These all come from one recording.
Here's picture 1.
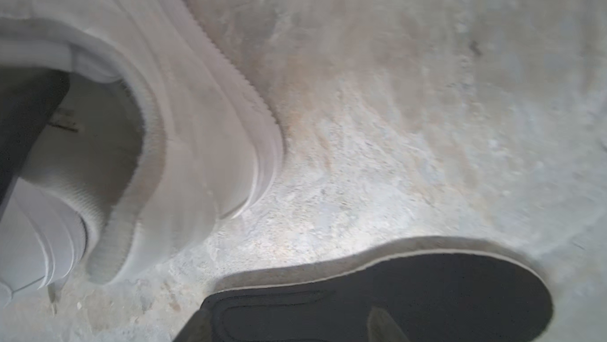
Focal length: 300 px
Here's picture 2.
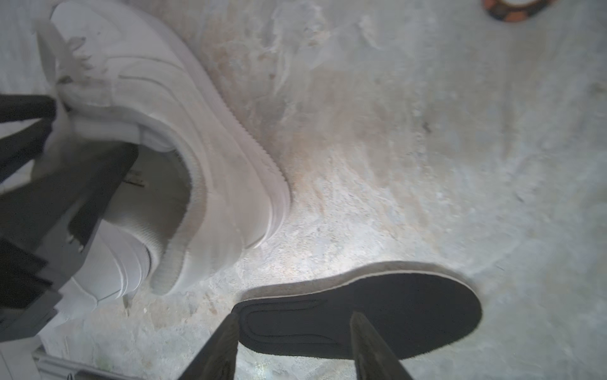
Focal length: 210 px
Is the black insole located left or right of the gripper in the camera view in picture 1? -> right
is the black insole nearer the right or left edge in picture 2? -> right
